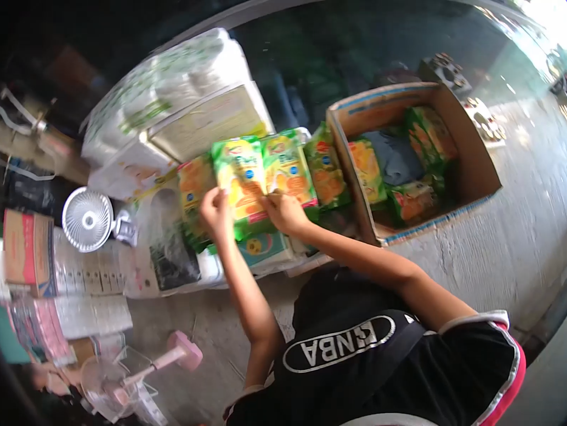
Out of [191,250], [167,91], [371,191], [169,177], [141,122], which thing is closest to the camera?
[167,91]

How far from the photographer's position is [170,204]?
56.9cm

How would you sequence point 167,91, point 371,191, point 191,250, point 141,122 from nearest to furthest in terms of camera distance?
1. point 167,91
2. point 141,122
3. point 191,250
4. point 371,191

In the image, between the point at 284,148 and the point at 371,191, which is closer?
the point at 284,148

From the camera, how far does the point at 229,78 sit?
14.99 inches

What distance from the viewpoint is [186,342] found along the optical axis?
134.1cm

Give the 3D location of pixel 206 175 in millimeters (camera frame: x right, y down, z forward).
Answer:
(-195, -93, 519)

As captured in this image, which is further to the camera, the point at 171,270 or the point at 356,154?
the point at 356,154

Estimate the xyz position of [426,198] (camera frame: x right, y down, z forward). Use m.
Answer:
(0.464, -0.048, 0.598)

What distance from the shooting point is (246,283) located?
383 millimetres

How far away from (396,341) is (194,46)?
603mm

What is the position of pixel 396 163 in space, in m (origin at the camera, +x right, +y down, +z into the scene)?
(0.385, -0.171, 0.660)

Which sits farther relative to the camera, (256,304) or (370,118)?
(370,118)

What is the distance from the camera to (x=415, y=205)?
1.975ft

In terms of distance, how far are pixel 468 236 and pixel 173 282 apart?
173.0 centimetres

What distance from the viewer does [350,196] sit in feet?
1.750

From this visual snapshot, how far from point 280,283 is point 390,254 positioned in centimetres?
103.7

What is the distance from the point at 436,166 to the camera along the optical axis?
58.4 cm

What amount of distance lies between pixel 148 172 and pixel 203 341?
140.9 centimetres

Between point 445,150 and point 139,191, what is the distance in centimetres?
96.9

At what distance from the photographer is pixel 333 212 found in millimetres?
619

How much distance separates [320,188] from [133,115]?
1.529 feet

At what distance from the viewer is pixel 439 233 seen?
1.200 m
